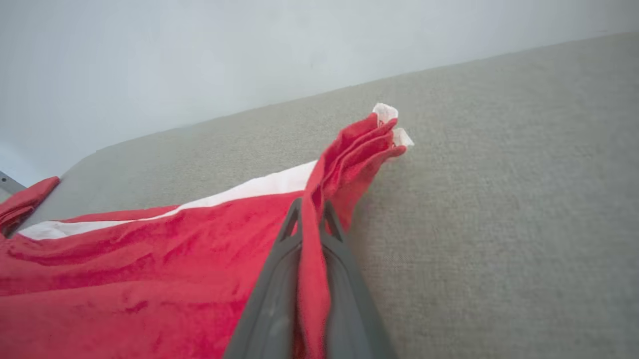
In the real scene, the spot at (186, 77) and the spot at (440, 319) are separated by 58 centimeters, point to point.
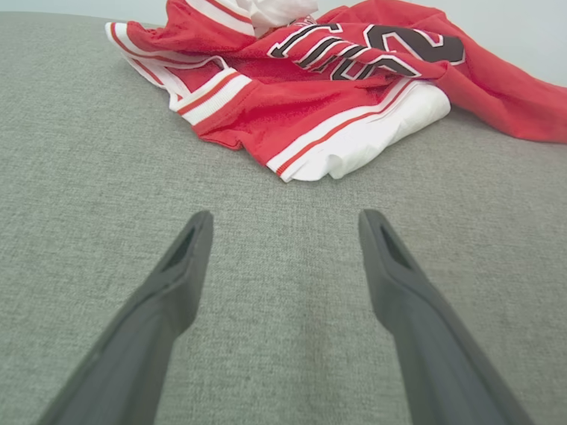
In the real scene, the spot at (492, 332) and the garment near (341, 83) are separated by 18 centimeters, point to point.
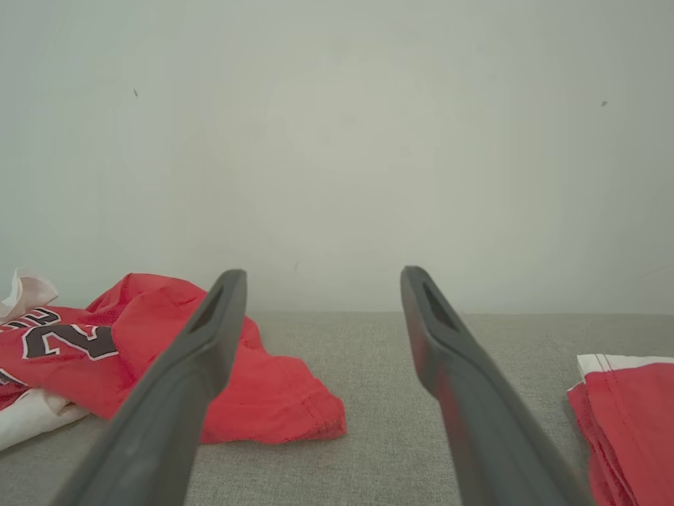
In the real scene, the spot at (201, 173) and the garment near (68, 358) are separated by 32 centimeters, point to point.
